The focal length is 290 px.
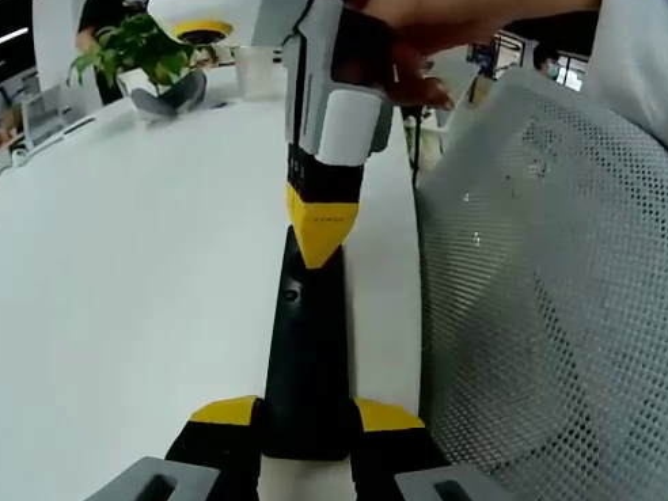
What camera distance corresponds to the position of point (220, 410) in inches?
3.06

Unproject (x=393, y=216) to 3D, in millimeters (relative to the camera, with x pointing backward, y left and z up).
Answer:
(-238, -50, 29)

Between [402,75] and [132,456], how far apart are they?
234 millimetres

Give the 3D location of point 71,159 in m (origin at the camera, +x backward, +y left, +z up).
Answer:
(-0.357, 0.501, 0.182)

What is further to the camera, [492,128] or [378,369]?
[492,128]

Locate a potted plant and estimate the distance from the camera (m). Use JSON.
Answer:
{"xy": [139, 50], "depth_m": 0.380}

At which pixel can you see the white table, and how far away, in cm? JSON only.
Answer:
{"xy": [118, 300], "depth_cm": 15.5}

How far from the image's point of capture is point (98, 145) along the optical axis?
392 millimetres

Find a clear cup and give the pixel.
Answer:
(257, 68)

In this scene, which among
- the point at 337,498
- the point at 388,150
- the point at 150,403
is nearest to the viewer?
the point at 337,498

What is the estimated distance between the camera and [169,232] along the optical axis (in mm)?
210

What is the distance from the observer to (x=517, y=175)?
15.7cm

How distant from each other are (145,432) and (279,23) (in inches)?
7.92

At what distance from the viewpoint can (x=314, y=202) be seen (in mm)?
124

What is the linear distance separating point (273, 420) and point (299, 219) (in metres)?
0.093

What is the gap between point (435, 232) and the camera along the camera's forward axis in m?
0.226

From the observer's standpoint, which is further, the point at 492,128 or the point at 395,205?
the point at 395,205

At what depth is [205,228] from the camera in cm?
21.5

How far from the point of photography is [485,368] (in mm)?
131

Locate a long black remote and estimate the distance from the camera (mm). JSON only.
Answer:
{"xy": [302, 356], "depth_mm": 130}

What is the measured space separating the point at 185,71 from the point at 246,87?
0.154 metres

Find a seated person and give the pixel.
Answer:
[118, 3]
